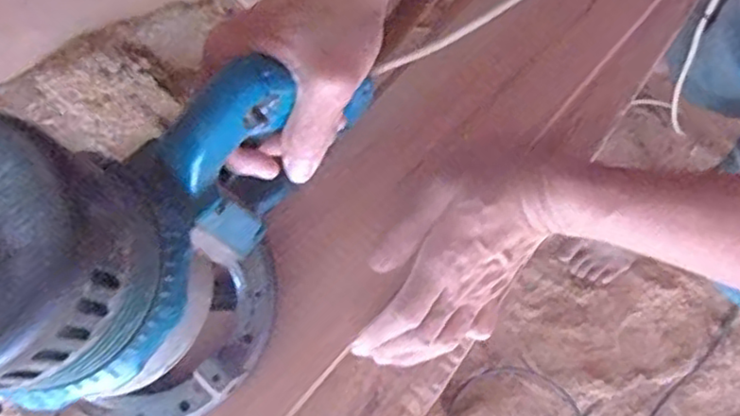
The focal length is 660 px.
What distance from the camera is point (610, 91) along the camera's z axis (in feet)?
1.604

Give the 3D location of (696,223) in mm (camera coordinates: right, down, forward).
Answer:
(171, 8, 342)

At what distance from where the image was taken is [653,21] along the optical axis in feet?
1.603

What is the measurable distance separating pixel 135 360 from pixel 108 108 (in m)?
0.846

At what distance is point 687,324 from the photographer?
44.77 inches

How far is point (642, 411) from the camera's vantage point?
1.108 metres

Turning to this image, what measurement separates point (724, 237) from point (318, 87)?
0.220 metres

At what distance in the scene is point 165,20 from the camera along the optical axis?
1107mm

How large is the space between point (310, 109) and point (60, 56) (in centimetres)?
83.2

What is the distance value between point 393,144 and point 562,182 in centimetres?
11.7

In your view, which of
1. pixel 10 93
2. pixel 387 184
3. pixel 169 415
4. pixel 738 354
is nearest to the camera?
pixel 169 415

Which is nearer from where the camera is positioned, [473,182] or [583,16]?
[473,182]

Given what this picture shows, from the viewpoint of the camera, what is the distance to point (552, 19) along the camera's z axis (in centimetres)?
46.2

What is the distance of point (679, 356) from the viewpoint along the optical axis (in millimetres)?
1128

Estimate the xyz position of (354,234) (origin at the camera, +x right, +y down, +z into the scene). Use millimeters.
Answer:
(-9, 17, 447)

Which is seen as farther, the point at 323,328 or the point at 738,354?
the point at 738,354

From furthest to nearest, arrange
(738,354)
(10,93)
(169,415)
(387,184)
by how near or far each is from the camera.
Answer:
1. (738,354)
2. (10,93)
3. (387,184)
4. (169,415)

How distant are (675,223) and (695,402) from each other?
90.5cm

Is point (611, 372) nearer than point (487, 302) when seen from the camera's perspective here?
No

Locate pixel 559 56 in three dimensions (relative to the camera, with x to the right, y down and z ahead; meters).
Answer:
(0.137, -0.109, 0.468)

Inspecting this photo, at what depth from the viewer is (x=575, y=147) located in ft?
1.594

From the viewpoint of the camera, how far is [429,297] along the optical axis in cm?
40.9

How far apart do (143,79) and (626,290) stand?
89.2cm
